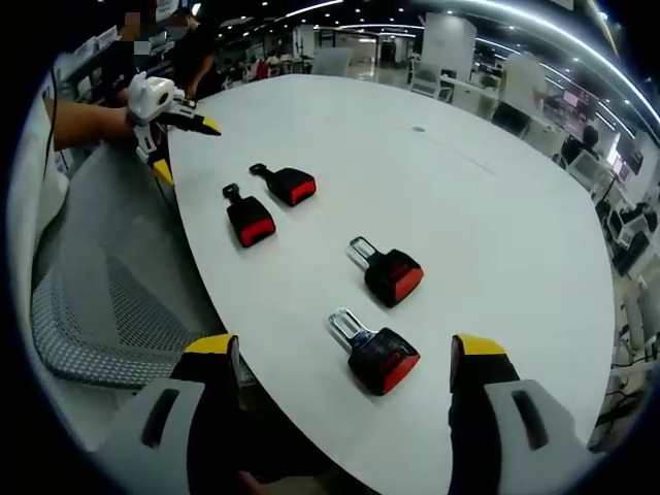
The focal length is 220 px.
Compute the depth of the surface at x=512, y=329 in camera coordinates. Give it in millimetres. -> 199 mm.
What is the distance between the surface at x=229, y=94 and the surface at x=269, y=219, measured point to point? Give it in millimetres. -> 1300 mm.
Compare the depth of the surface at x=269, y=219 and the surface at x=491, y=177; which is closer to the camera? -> The surface at x=269, y=219.
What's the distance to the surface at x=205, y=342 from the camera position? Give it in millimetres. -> 88 mm.
